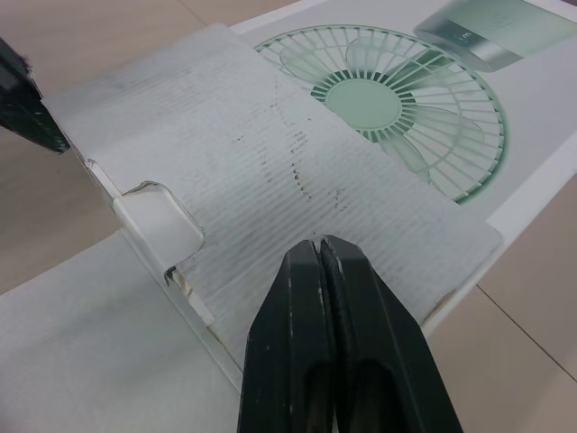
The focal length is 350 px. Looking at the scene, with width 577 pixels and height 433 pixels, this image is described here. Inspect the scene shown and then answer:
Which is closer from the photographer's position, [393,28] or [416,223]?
[416,223]

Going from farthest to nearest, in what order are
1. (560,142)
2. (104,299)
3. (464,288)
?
(104,299) → (560,142) → (464,288)

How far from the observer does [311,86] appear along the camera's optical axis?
148mm

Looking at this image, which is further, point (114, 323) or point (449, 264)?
point (114, 323)

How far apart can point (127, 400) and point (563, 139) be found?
0.208 metres

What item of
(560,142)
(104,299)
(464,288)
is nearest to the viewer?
(464,288)

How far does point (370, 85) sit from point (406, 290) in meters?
0.091

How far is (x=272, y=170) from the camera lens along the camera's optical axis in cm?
12.0

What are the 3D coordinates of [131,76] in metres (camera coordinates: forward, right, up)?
(0.145, -0.065, 0.057)

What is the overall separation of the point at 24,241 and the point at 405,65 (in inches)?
8.44

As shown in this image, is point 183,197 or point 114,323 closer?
point 183,197

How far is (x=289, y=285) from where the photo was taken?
0.073 m

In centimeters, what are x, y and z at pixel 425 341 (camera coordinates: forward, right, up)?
(6.4, 2.5, -2.3)

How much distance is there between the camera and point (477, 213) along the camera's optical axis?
0.373ft

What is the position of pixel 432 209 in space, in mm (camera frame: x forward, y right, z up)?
(112, 45, 2)

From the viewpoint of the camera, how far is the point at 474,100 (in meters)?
0.143

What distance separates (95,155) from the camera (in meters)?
0.123

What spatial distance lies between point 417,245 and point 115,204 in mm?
95

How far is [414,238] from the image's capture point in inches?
4.18

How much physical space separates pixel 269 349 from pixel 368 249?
5.2 centimetres

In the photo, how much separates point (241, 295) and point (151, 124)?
0.246 feet

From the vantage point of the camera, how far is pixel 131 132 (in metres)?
0.129

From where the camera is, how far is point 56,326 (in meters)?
0.167
